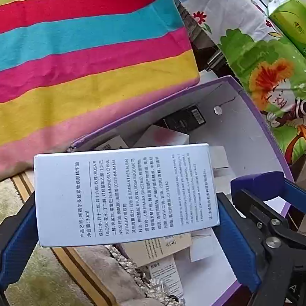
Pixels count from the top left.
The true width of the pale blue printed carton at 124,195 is 41 millimetres.
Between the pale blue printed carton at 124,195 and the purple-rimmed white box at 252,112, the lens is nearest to the pale blue printed carton.
